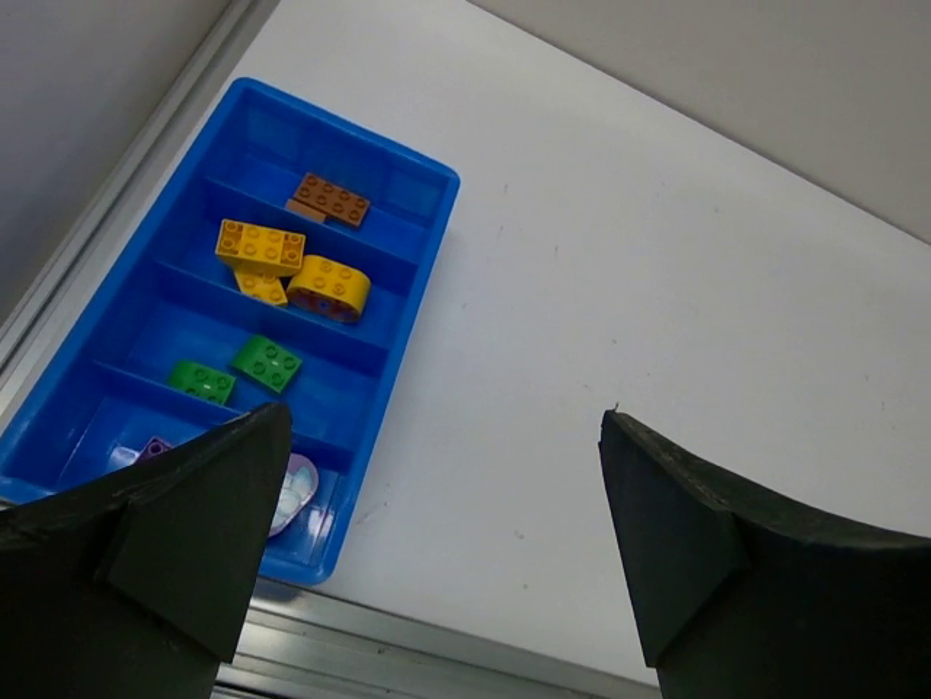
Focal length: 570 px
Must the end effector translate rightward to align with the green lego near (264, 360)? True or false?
false
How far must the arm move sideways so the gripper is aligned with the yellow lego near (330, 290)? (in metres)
left 0.103 m
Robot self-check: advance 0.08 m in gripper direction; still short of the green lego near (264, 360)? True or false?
true
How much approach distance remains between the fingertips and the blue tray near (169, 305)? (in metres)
0.230 m
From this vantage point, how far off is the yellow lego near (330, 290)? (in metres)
0.455 m
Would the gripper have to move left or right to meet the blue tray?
left
